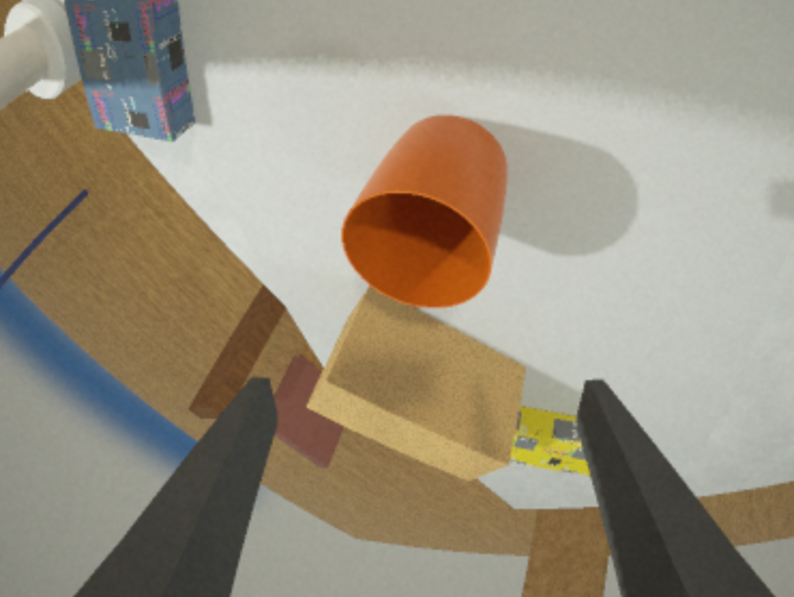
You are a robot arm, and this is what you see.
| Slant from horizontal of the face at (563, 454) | 1° |
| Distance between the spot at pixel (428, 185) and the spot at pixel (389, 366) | 0.177 meters |
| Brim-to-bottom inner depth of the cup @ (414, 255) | 0.079 meters |
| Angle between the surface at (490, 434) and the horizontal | 90° |
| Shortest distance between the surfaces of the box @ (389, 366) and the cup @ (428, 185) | 0.097 meters |
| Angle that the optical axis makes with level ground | 38° |
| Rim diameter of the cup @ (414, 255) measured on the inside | 0.073 meters |
